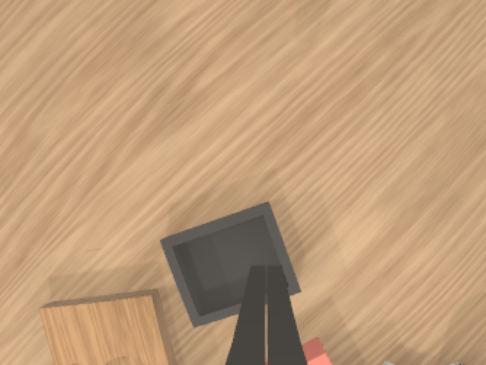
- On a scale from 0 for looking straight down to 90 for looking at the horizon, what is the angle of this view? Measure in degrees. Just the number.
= 2
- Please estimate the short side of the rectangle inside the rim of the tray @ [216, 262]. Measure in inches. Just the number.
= 2.0
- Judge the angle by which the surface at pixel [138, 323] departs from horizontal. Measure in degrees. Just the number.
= 0
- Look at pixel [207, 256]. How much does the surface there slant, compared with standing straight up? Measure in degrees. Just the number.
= 90
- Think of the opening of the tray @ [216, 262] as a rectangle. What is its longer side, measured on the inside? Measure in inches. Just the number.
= 2.6
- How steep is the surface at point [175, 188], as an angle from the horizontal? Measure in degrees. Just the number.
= 0
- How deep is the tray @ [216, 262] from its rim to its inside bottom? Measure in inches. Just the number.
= 0.6
